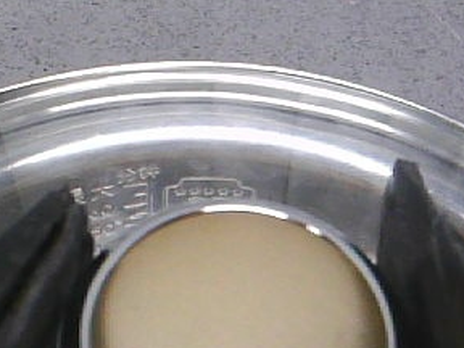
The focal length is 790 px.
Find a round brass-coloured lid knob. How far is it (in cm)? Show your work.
Position in the image: (237, 329)
Edge pixels: (83, 347), (390, 329)
Apparent size = √((390 − 83)² + (347 − 329)²) = 308 px
Real size ≈ 3.9 cm
Depth = focal length × real size ÷ apparent size = 790 × 3.9 ÷ 308 = 10.0 cm
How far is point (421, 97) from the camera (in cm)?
43.1
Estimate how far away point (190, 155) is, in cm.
20.7
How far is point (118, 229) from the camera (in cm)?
19.7
